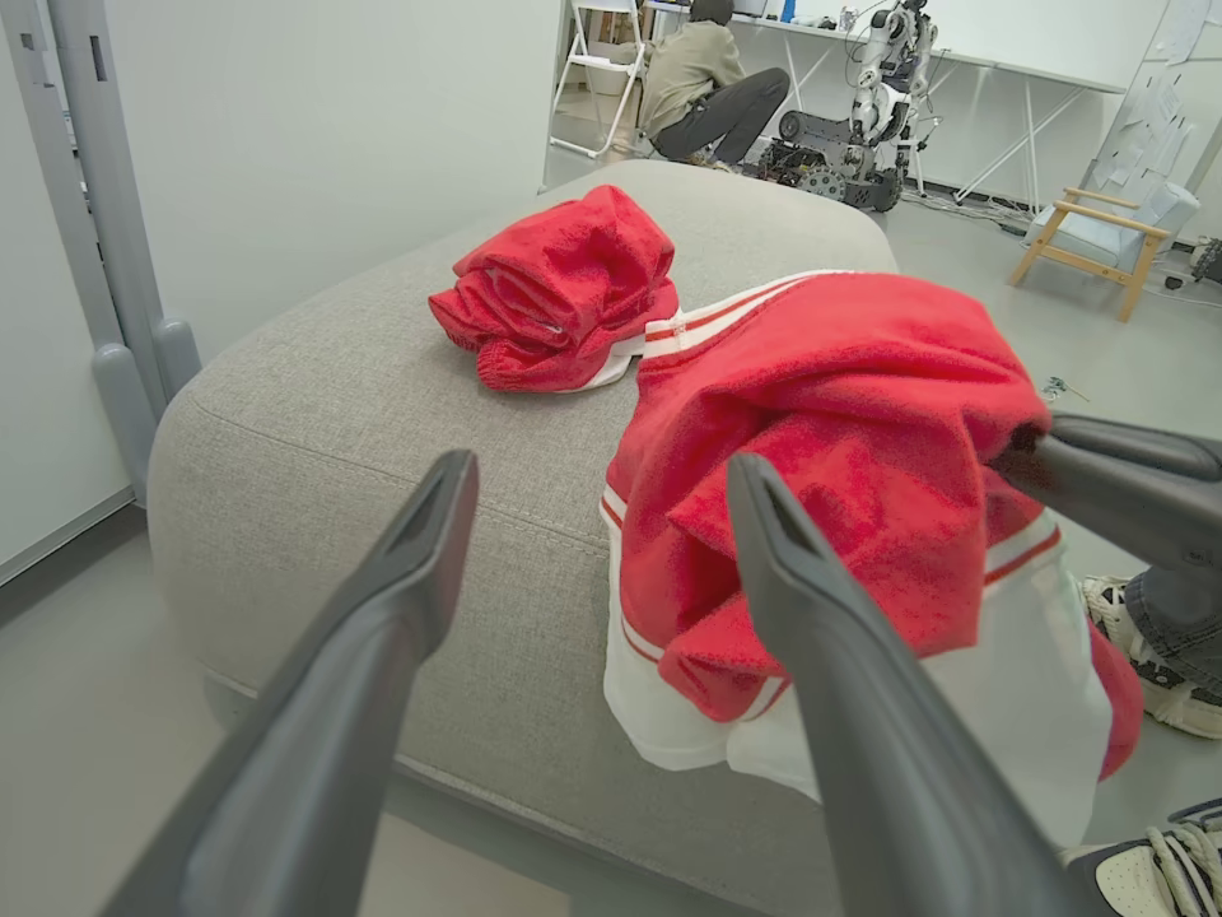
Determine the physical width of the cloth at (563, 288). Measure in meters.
about 0.134 m
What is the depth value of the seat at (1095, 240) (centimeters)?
about 202.4 cm
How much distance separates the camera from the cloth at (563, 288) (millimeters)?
about 334 mm
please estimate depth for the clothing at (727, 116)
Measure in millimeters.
about 2592 mm
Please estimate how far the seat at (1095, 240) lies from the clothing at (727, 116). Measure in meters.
about 1.424 m
